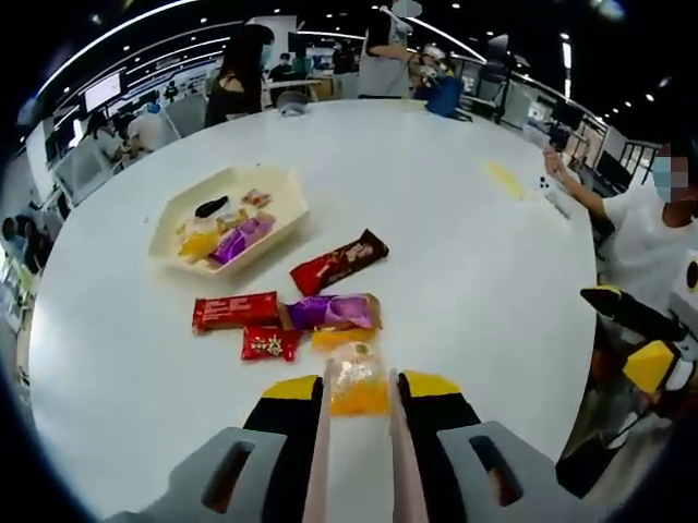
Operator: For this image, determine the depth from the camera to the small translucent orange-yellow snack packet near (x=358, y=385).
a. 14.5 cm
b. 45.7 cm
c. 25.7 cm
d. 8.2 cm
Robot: a. 14.5 cm
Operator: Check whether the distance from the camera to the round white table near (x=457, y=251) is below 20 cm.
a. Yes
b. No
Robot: b. No
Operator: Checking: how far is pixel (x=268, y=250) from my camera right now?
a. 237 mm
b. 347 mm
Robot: a. 237 mm
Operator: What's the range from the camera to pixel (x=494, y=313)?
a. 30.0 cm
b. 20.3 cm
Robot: b. 20.3 cm
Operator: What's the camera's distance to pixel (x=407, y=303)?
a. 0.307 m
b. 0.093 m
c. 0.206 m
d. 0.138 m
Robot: c. 0.206 m
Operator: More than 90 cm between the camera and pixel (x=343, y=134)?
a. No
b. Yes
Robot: a. No
